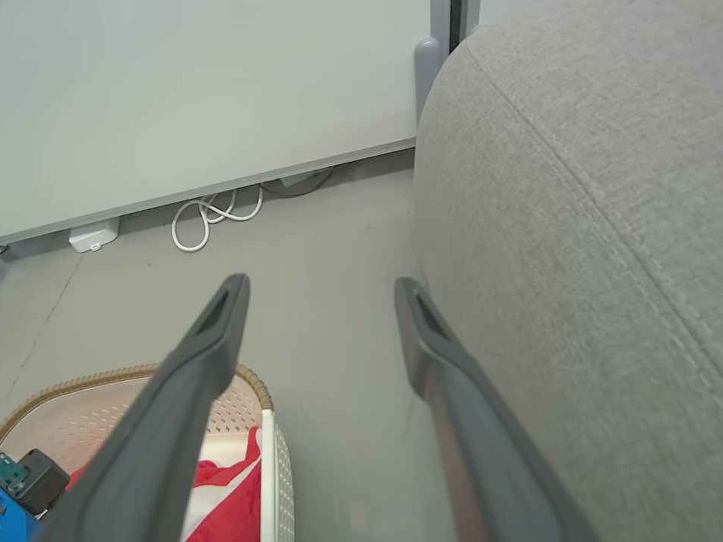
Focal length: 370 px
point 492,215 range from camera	0.220 m.
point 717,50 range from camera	0.184 m.
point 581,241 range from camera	0.163 m.
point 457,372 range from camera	0.075 m.
